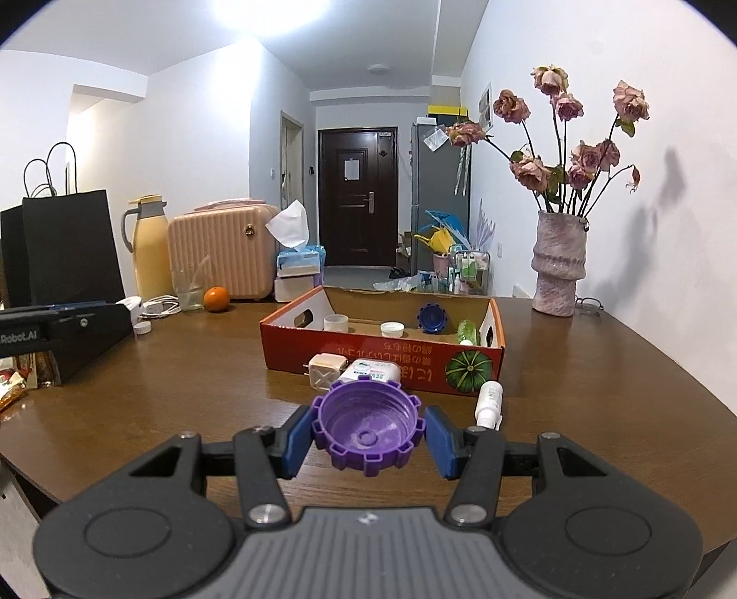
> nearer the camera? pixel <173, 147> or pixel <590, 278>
The nearer to the camera, of pixel <173, 147> and pixel <590, 278>, is pixel <590, 278>.
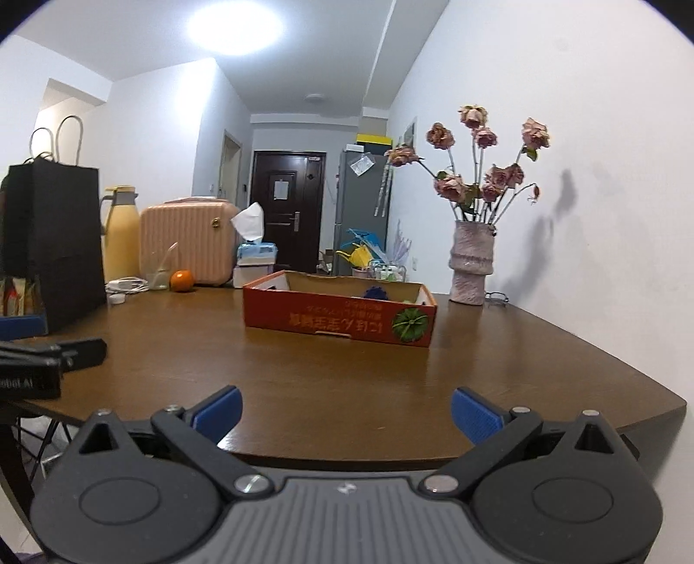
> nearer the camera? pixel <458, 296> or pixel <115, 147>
The nearer to the camera, of pixel <458, 296> and pixel <115, 147>, is pixel <458, 296>.
